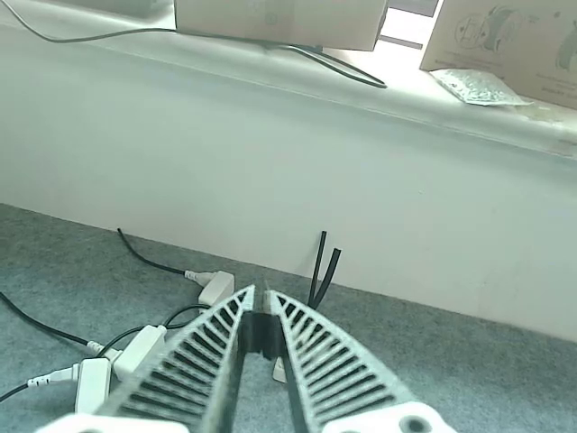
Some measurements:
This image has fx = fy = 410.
[INFO] closer to viewer pixel (533,264) vs pixel (99,34): Pixel (99,34)
[INFO] depth at pixel (480,197): 42 cm
[INFO] pixel (409,417) z-depth: 8 cm
[INFO] farthest of pixel (76,389) and pixel (208,243): Pixel (208,243)
